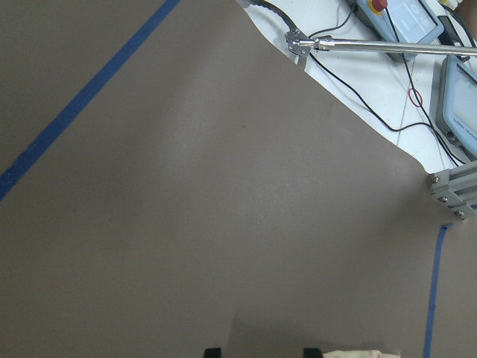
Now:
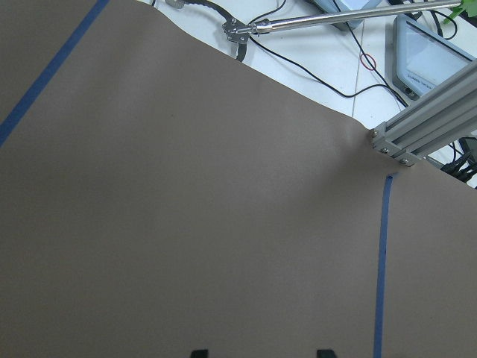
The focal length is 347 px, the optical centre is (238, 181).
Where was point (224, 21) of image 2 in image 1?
[287, 29]
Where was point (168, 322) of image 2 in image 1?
out of view
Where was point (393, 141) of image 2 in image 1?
[455, 191]
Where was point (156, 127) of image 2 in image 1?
[225, 135]
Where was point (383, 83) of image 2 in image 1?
[427, 122]
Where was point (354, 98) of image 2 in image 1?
[399, 133]
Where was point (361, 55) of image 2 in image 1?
[410, 89]
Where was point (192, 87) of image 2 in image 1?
[265, 97]
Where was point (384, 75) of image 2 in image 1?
[428, 114]
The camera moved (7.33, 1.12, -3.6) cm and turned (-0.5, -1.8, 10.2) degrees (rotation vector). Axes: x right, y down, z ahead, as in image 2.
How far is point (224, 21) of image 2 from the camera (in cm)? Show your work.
In image 1: (287, 29)
Lens distortion: small
Without the rotation = (287, 29) rotated by (0.5, 1.8, -10.2) degrees = (270, 18)
Shift in x = 270 - 224 = 46 px
Pixels from centre = 270 - 238 = 32 px
Depth = (focal length * move right - pixels from centre * move ahead) / shift = (347 * 7.33 - 32 * (-3.6)) / 46 = (2543.51 - (-115.2)) / 46 = 2658.71 / 46 = 57.8 cm
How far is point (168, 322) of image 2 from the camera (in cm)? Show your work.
In image 1: out of view, so can't triangulate
Depth ≈ 28.5 cm
